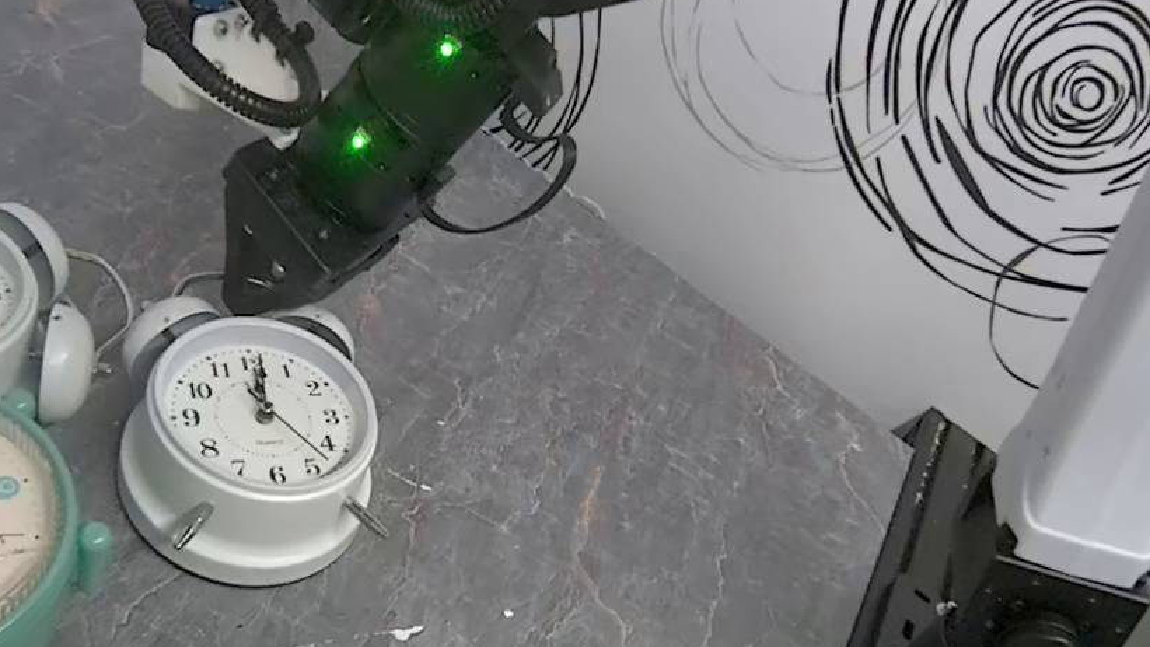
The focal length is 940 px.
How wide do my fingers need to spread to hold the alarm clock at [252, 423]?
~11.2 cm
